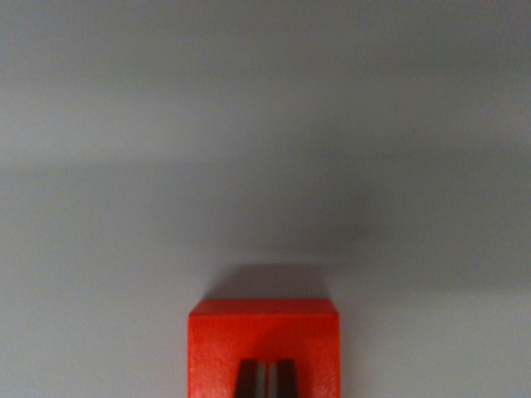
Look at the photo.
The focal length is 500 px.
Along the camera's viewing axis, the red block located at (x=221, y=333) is 0.15 metres out.
